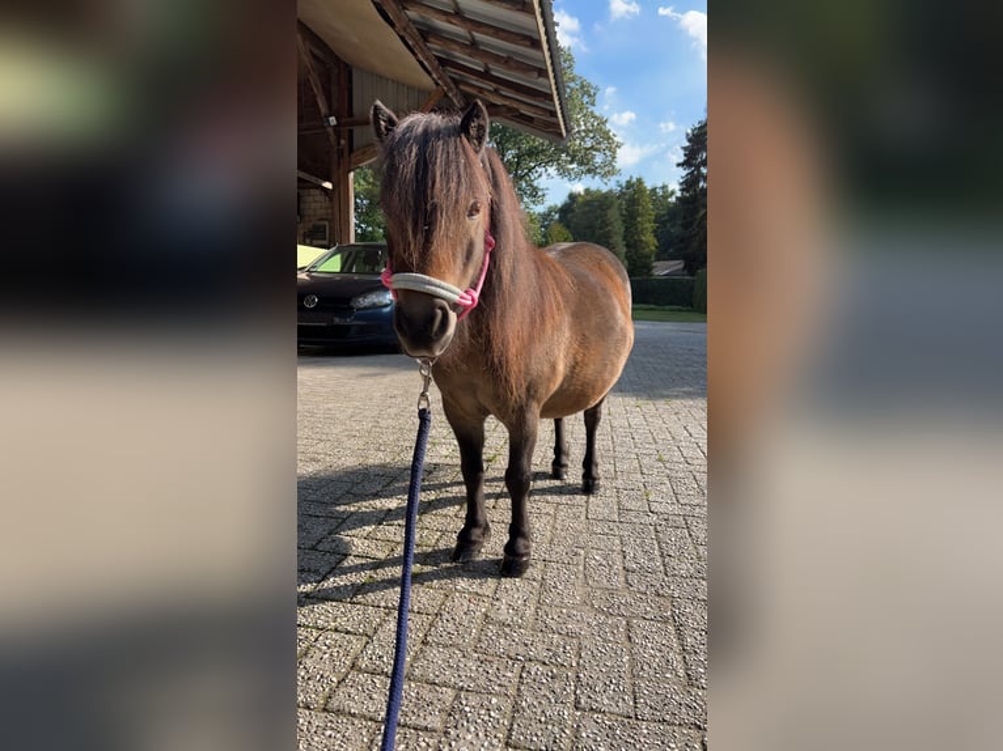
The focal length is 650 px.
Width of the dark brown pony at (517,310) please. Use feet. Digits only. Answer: 1.7
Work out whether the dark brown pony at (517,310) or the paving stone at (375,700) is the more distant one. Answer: dark brown pony
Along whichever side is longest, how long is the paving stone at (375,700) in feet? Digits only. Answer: 0.7
